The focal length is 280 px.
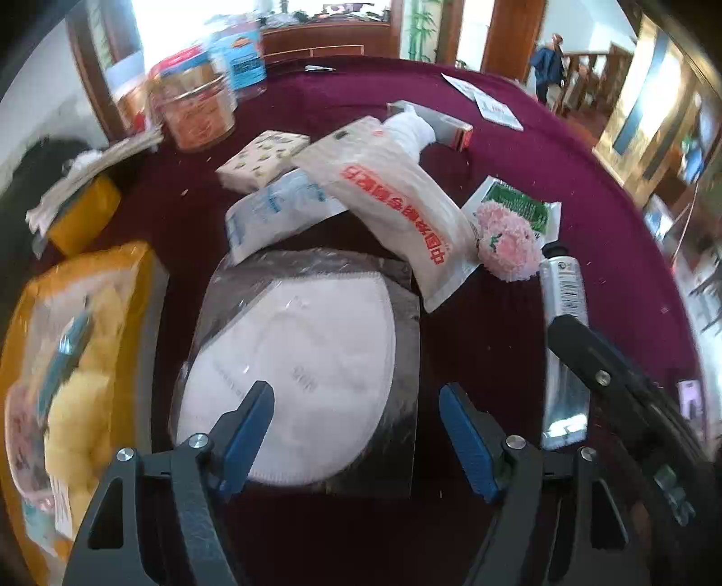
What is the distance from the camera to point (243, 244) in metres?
0.172

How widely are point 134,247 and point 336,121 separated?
0.254 metres

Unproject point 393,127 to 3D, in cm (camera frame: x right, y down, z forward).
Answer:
(3.0, -15.3, 19.3)

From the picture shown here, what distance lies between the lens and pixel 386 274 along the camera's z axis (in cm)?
16.4

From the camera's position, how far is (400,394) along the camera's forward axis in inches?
5.31

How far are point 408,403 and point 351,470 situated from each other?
44mm

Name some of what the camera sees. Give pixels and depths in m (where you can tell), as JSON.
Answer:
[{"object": "green sachet", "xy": [519, 208]}, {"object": "clear bag", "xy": [307, 361]}, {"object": "patterned tissue pack", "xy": [262, 158], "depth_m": 0.198}, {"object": "red-ended box", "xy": [456, 131], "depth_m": 0.229}, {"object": "blue-and-white packet", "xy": [275, 212], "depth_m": 0.171}, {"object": "maroon tablecloth", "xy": [497, 149], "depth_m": 0.257}]

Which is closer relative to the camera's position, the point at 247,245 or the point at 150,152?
the point at 247,245

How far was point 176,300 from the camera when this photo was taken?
0.161 metres

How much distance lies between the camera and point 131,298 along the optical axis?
0.118 meters

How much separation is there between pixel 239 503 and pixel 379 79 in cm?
57.6

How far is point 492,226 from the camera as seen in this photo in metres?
0.155

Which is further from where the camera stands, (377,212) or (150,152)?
(150,152)

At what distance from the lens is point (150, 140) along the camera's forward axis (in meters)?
0.203

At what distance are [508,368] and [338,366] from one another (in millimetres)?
99

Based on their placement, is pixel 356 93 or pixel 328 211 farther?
pixel 356 93

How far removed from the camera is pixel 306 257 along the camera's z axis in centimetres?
17.0

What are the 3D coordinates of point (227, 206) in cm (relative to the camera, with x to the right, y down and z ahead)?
(-10.8, -8.7, 20.1)
